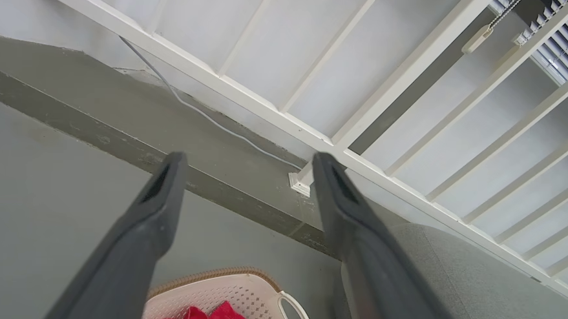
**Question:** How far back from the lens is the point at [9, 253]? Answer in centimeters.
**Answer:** 44.2cm

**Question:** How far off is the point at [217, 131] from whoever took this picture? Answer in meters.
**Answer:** 0.946m

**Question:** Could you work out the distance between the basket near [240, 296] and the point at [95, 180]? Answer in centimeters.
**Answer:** 38.7cm

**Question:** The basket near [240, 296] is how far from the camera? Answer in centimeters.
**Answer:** 59.0cm

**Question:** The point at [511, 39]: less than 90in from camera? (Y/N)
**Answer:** Y

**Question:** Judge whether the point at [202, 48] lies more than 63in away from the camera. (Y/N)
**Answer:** N

